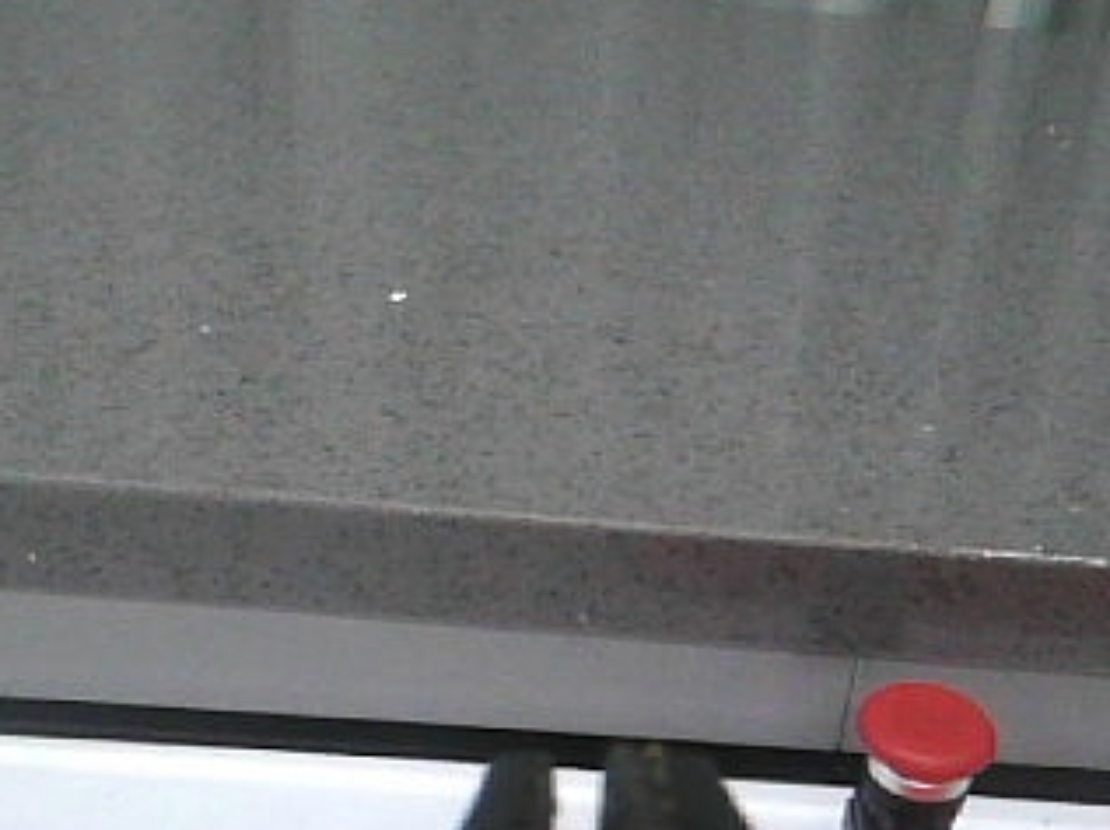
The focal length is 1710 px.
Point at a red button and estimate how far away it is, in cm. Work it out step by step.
Pixel: (922, 730)
Endpoints: (859, 733), (996, 733)
Apparent size = 996 - 859 = 137 px
Real size ≈ 3.8 cm
Depth = focal length · real size / apparent size = 1710 · 3.8 / 137 = 47.4 cm
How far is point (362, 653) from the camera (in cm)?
54.8
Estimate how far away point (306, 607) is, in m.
0.535
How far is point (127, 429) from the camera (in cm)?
54.3
